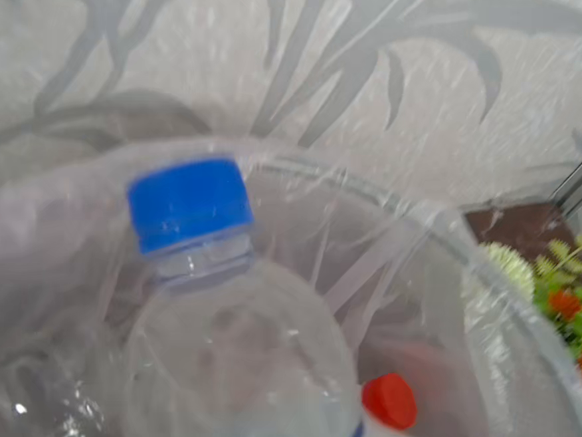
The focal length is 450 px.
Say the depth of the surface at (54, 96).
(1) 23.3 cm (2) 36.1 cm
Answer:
2
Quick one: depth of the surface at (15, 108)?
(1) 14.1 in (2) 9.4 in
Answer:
1
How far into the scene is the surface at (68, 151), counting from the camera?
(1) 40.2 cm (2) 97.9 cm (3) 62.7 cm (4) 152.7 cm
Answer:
1
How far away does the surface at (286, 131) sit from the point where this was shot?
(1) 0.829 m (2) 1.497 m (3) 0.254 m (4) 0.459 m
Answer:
4
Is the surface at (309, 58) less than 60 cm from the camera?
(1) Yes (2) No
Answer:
1
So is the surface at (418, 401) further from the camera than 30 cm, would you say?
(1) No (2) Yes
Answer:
1
